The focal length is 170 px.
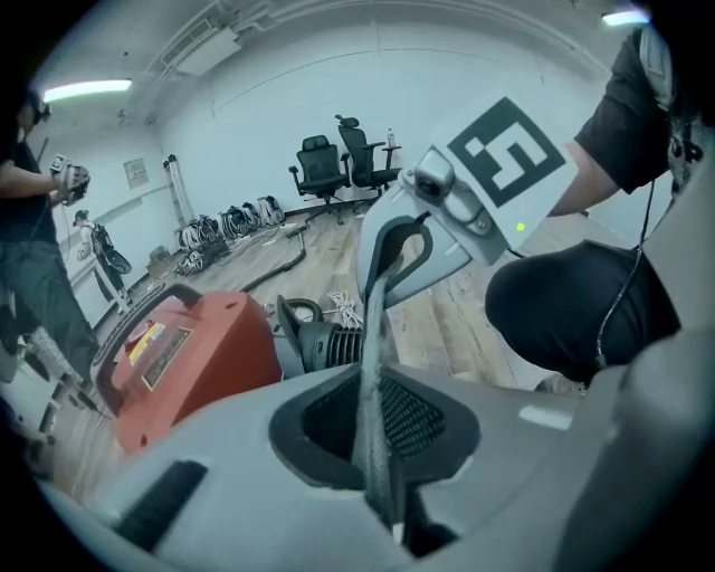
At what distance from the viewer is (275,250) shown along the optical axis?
1.425 m

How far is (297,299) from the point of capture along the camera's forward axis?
77.1 cm

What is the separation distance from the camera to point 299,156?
1823mm

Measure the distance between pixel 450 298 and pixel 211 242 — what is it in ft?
11.165

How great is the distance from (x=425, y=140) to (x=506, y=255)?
1894mm

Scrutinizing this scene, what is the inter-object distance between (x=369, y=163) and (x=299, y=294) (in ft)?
5.319

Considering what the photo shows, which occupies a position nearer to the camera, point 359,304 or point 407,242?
point 359,304

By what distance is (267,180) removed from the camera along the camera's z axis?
218.6 cm

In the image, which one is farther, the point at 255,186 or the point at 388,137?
the point at 255,186

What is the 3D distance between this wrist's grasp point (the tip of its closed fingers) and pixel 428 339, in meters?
0.519

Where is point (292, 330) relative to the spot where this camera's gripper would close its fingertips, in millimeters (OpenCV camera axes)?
(-68, -13, 24)

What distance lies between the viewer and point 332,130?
1.763 metres

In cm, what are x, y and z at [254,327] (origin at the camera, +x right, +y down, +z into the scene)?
(-8.8, 3.7, 12.1)

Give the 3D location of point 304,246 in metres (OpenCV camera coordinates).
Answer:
(-0.500, -0.314, 1.385)

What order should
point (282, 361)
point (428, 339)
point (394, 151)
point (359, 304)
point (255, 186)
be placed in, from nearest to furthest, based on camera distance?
1. point (282, 361)
2. point (428, 339)
3. point (359, 304)
4. point (394, 151)
5. point (255, 186)

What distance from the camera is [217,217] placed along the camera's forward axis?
2335 mm

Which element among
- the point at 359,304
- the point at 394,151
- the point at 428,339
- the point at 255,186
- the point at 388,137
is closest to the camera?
the point at 428,339

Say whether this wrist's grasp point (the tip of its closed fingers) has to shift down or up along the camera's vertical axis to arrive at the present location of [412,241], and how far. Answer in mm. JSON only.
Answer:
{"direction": "up", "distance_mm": 353}

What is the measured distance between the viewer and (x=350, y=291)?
81.3 centimetres

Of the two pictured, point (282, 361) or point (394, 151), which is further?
point (394, 151)

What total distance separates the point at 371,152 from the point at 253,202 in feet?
6.968

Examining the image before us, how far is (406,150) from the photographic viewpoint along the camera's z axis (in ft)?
6.078

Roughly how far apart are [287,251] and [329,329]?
1373 mm

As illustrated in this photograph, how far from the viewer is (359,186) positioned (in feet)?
6.001

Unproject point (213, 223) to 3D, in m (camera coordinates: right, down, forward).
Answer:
(-2.610, -1.035, 2.305)

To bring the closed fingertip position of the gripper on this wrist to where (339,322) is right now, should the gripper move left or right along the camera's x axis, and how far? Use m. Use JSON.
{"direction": "left", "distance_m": 0.103}

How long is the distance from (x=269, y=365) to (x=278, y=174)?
289.4cm
